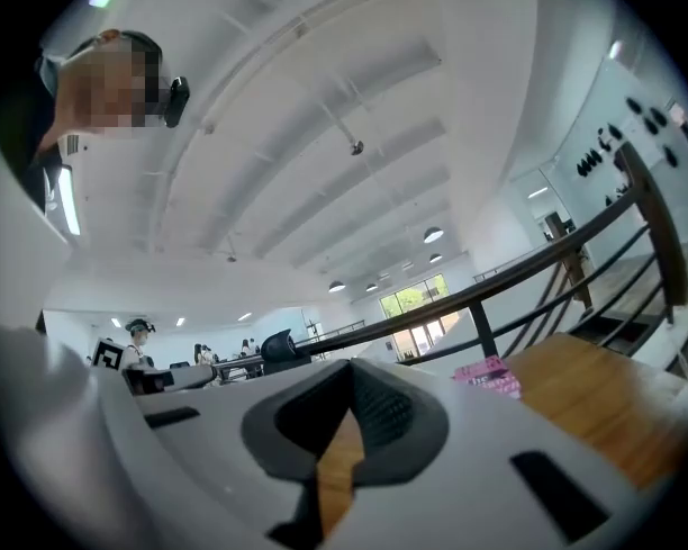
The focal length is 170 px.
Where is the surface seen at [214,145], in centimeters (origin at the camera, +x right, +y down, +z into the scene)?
(-179.1, -176.3, 164.5)

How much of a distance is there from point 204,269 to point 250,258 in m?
1.292

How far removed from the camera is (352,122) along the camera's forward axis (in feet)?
6.842

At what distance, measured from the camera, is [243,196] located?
2687 millimetres

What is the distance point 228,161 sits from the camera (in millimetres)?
1973

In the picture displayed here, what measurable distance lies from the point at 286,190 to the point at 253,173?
2.524 ft

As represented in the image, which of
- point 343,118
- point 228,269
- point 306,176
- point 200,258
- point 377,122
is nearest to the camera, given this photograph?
point 343,118

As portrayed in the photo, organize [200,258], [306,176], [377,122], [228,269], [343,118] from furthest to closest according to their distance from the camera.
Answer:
[228,269] → [200,258] → [306,176] → [377,122] → [343,118]

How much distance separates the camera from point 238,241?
3842mm

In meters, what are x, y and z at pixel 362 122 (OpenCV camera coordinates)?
(0.277, -2.414, 2.119)

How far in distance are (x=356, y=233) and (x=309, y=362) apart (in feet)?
15.000

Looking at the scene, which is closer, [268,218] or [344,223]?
[268,218]

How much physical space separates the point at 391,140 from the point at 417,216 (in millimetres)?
2897

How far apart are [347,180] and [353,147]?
1.578m

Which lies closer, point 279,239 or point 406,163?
point 406,163

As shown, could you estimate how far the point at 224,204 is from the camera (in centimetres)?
264.0

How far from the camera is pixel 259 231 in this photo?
12.704ft

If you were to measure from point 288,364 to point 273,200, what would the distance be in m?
3.259

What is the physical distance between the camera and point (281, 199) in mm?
3241

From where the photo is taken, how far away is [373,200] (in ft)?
13.445

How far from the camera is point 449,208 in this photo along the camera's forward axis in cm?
476.3

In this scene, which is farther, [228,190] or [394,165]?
[394,165]

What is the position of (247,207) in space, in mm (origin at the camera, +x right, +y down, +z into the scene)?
(-1773, -1237, 2769)
